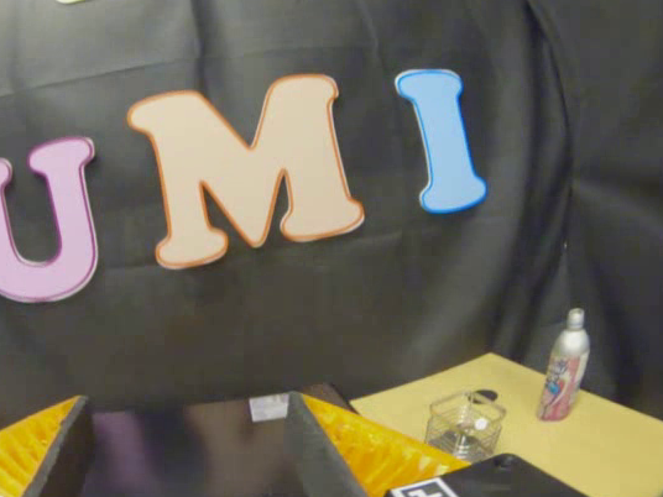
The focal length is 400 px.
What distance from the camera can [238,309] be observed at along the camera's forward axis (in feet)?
2.136

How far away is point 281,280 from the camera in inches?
26.27

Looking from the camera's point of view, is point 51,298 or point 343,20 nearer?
point 51,298

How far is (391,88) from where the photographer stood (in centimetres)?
71.0

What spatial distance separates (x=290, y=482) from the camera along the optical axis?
0.783 ft

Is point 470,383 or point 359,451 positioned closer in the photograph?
point 359,451

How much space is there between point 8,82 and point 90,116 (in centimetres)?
21.1

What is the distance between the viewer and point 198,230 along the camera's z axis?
2.015 ft

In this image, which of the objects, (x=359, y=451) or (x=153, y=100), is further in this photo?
(x=153, y=100)

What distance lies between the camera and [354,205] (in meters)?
0.696

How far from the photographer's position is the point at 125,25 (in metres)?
0.564

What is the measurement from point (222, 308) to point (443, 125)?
571 millimetres

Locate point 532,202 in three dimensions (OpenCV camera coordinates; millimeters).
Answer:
(479, -114, 854)

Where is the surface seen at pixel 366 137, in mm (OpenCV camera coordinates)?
(72, -220, 698)

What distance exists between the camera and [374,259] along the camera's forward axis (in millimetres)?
721

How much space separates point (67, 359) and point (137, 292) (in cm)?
20.3

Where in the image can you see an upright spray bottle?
[565, 365]

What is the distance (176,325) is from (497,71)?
917 millimetres

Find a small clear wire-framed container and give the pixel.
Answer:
[465, 424]
